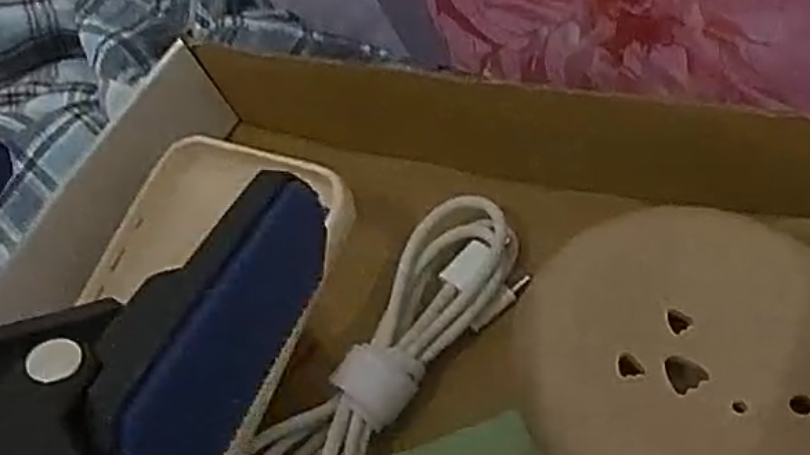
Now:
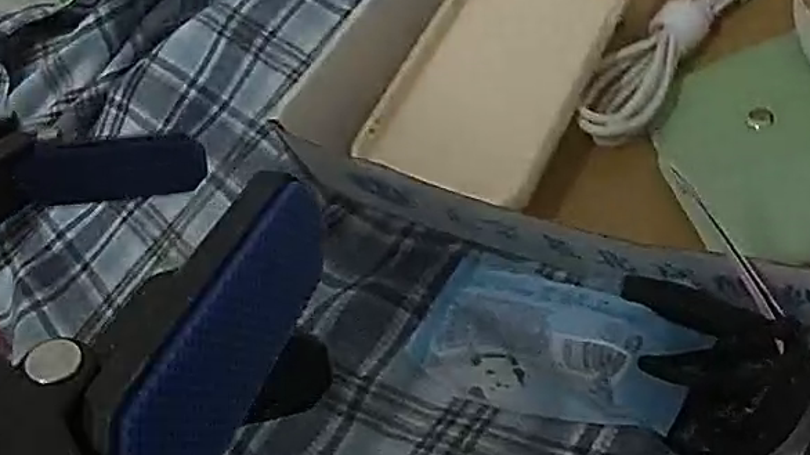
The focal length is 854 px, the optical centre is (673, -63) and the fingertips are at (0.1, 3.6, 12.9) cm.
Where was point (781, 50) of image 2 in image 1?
[519, 445]
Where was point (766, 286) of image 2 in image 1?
out of view
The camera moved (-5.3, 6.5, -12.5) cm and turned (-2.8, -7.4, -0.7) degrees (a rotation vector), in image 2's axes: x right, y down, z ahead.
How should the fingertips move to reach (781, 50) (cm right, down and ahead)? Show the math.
Same point in image 1: (519, 445)
Lens distortion: too large to triangulate
Depth ~ 30.3 cm
Right of the camera = (x - centre x) * depth / focal length = (781 - 673) * 30.3 / 854 = 3.8 cm
Down from the camera = (y - centre y) * depth / focal length = (50 - (-63)) * 30.3 / 854 = 4.0 cm
Offset = (right, down, depth) - fingertips = (3.8, 4.0, 30.3) - (0.1, 3.6, 12.9) = (3.7, 0.4, 17.4) cm
Would the fingertips close on that exact spot? no
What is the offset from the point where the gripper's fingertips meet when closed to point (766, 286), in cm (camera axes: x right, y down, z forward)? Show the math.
Same point in image 1: out of view, so can't triangulate
Depth ~ 20.7 cm
Right of the camera ~ 2.4 cm
Down from the camera ~ 9.1 cm
Offset = (right, down, depth) - fingertips = (2.4, 9.1, 20.7) - (0.1, 3.6, 12.9) = (2.3, 5.5, 7.8) cm
Would the fingertips close on that exact spot? no
